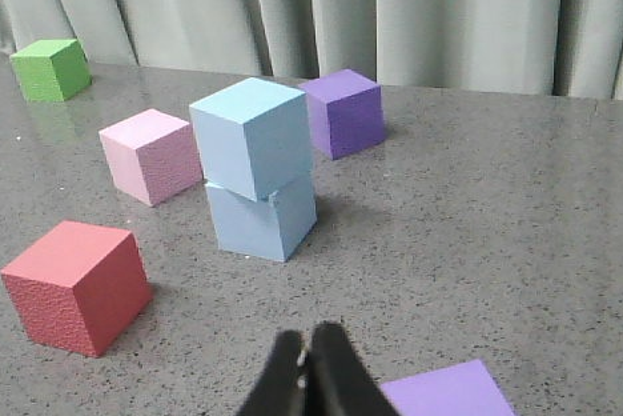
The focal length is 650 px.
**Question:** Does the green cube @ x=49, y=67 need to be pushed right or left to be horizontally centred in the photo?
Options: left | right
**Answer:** right

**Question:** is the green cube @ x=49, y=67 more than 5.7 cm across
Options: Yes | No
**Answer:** Yes

